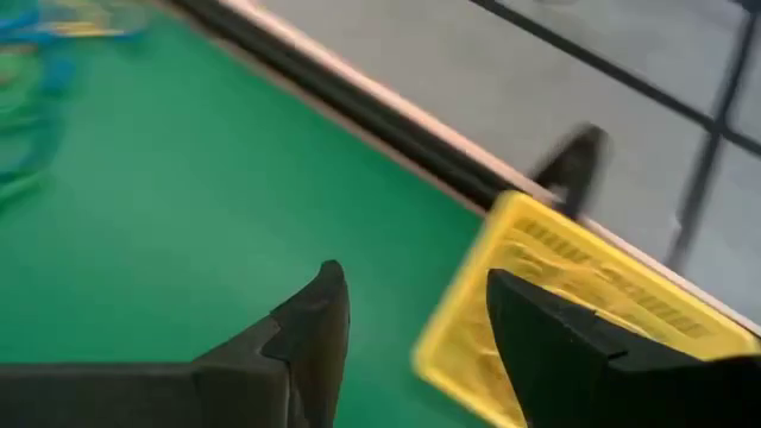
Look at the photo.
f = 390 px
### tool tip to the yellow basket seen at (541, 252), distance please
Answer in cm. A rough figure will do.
16cm.

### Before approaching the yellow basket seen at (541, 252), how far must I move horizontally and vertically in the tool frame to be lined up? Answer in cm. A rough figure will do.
9cm right / 5cm down.

